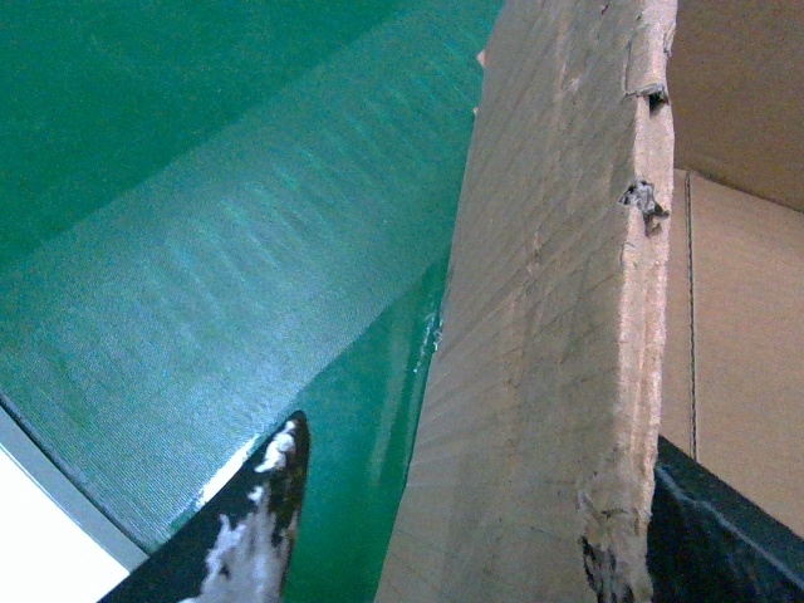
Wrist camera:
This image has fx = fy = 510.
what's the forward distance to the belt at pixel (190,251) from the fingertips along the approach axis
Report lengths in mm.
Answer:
Approx. 181 millimeters.
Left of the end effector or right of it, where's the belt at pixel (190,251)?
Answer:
Left.
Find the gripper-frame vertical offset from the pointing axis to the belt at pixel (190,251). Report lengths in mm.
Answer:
41 millimeters down.
